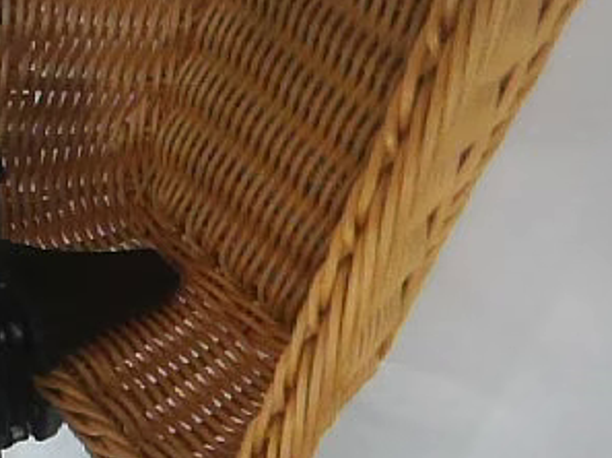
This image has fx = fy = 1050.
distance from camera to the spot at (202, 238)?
The spot at (202, 238) has a depth from the camera of 38.3 centimetres.
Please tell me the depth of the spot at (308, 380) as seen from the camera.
Seen from the camera, the spot at (308, 380) lies at a depth of 24.2 centimetres.
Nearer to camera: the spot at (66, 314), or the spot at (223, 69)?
Comparing the spot at (66, 314) with the spot at (223, 69), the nearer to the camera is the spot at (66, 314).
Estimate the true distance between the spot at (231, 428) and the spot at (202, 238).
The straight-line distance between the spot at (231, 428) and the spot at (202, 238) is 9.6 centimetres.
